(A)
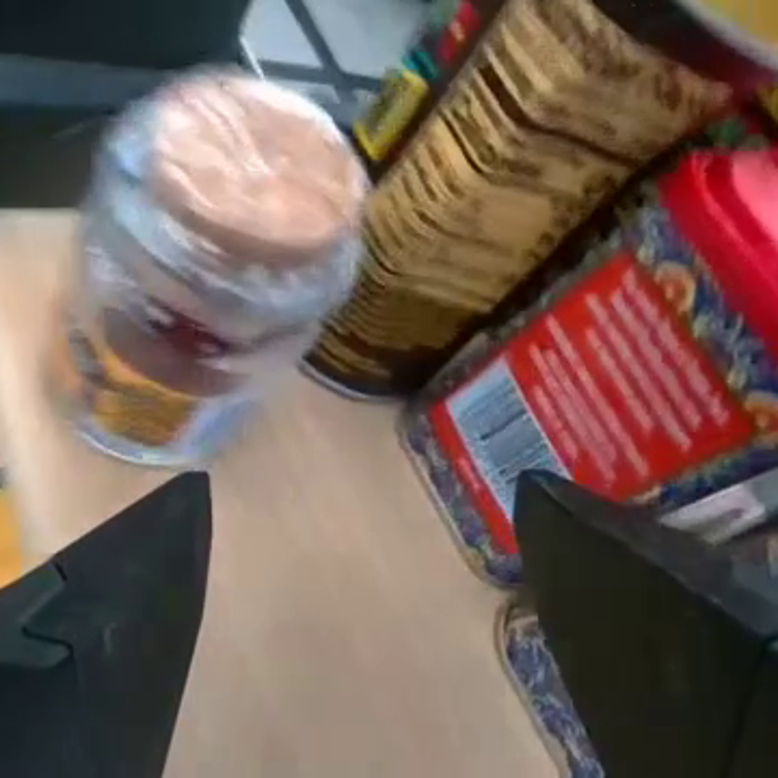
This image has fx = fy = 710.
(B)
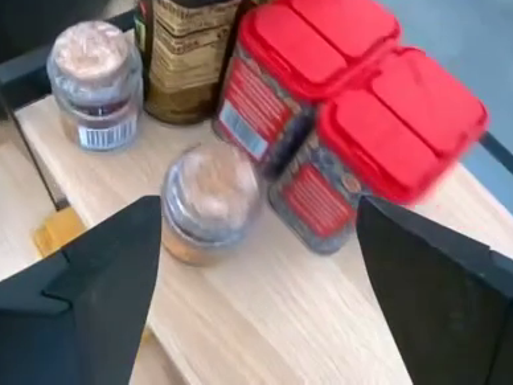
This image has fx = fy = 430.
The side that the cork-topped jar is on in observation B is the left.
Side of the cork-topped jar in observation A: left.
